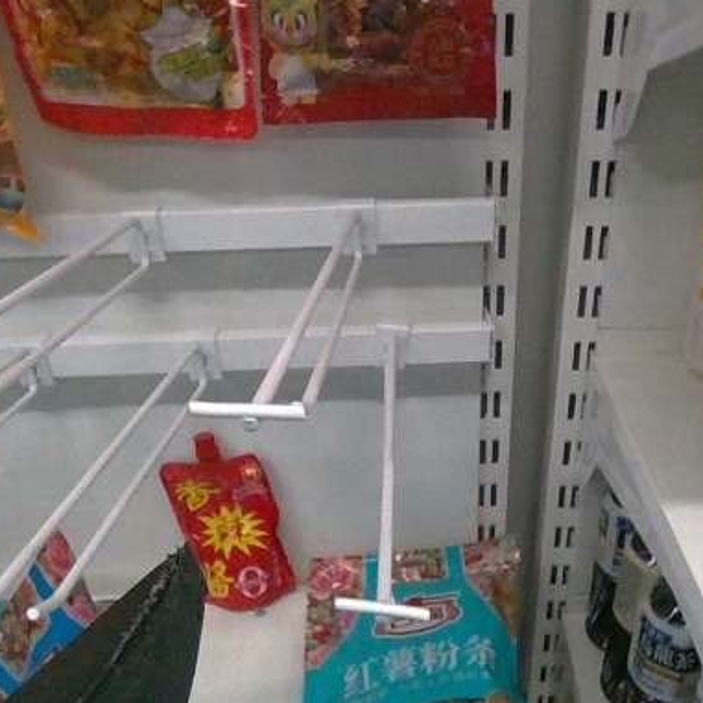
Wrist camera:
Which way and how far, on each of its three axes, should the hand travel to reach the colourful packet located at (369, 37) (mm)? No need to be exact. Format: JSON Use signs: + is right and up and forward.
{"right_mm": -46, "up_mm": 38, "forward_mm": 421}
